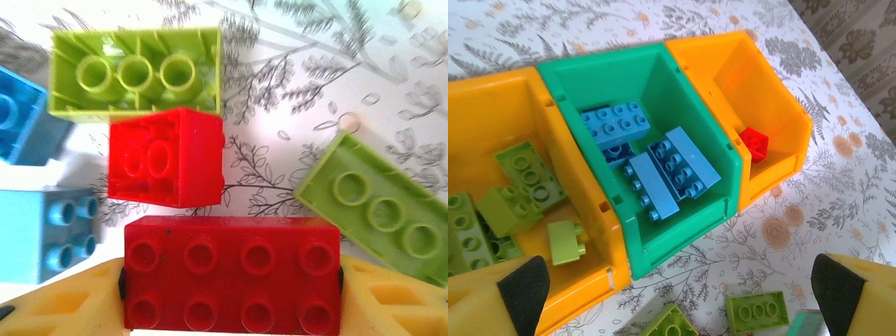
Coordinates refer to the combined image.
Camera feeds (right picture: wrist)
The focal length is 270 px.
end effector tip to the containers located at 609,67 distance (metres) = 0.20
